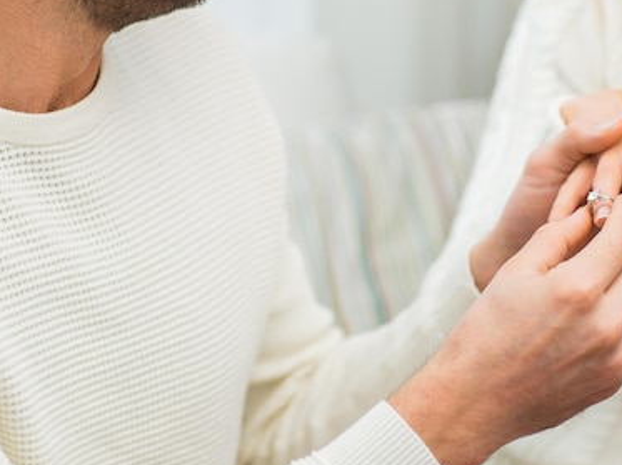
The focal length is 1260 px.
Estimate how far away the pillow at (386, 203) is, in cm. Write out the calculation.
Edge pixels: (374, 111), (374, 328)
Real size ≈ 32.7 cm
Apparent size = 328 - 111 = 217 px
Depth = focal length * real size / apparent size = 1260 * 32.7 / 217 = 189.9 cm
